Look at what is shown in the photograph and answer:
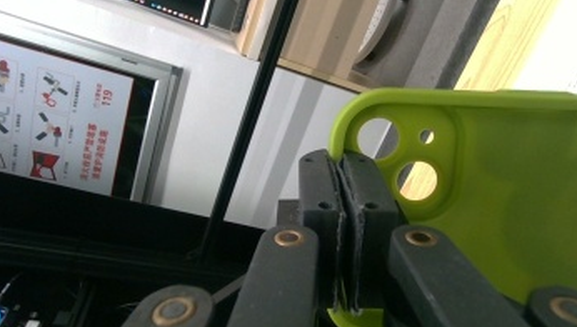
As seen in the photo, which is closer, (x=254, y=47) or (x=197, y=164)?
(x=254, y=47)

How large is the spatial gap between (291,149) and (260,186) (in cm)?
19.6

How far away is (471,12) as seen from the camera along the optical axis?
1.27 meters

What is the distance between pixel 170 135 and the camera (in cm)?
130.5

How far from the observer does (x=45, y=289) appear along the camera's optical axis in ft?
3.50

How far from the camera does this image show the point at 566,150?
0.297 ft

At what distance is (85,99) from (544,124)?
4.372 feet

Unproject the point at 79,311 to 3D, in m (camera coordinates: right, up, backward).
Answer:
(-0.597, -0.422, -1.045)

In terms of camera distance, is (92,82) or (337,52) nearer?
(92,82)

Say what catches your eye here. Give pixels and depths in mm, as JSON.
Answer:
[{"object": "lime-green phone case", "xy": [527, 202], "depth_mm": 94}]

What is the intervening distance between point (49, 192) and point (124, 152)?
27.2cm

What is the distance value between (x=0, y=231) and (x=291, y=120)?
3.200ft

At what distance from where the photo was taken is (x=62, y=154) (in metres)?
1.25

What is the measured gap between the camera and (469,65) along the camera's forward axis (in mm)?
403

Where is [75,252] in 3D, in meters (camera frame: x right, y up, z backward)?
(-0.641, -0.270, -1.104)

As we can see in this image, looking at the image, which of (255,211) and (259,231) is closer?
(259,231)

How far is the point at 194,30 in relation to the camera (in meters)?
1.38

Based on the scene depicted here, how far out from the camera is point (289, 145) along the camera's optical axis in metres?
1.42
